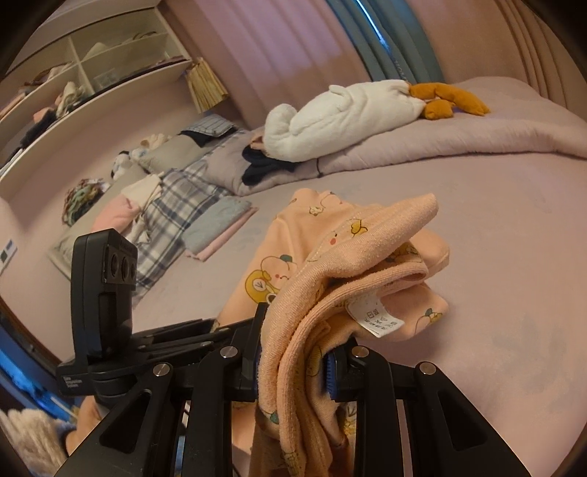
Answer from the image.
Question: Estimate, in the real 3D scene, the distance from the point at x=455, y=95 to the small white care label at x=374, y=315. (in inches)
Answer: 30.6 in

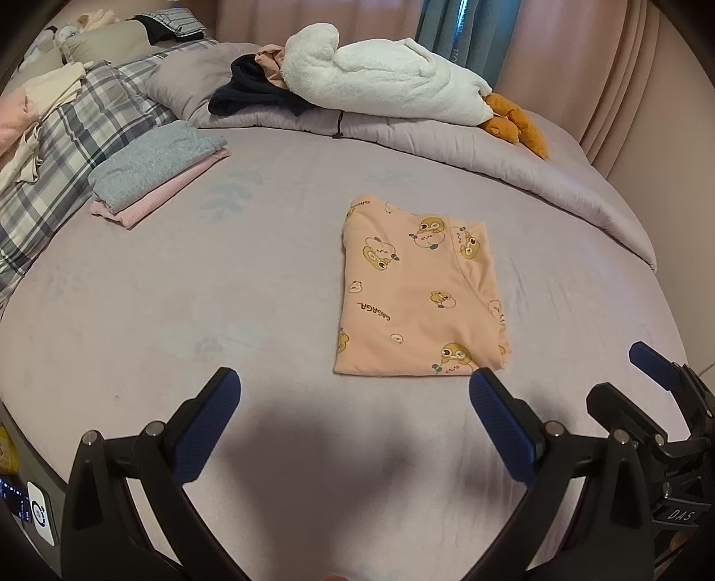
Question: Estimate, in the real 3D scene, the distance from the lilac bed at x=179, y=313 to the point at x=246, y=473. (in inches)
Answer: 7.1 in

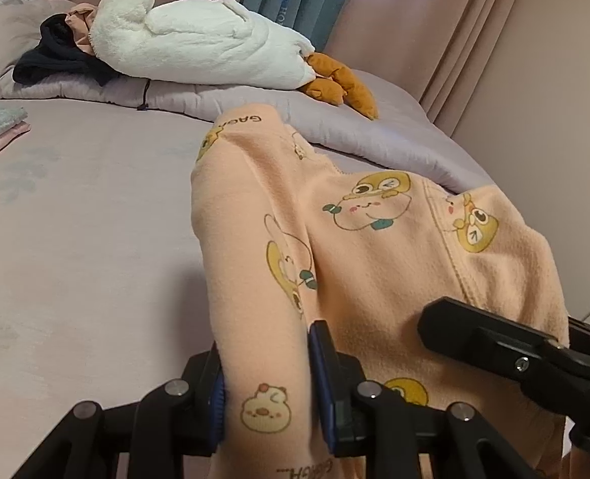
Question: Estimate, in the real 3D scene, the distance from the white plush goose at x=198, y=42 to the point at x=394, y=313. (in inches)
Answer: 22.7 in

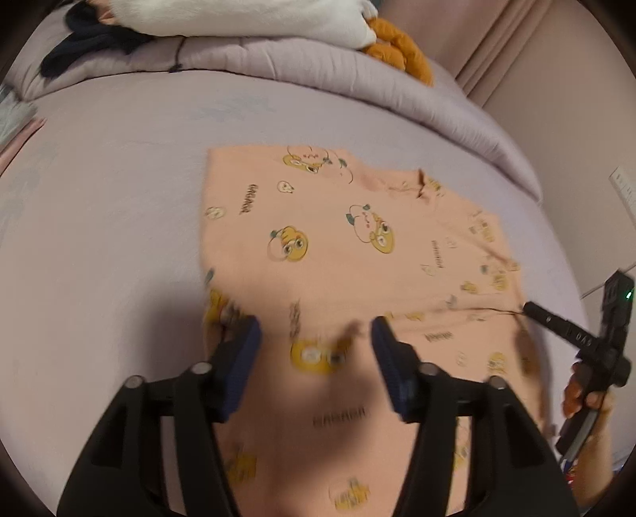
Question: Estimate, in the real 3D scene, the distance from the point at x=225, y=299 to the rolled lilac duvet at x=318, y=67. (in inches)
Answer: 14.9 in

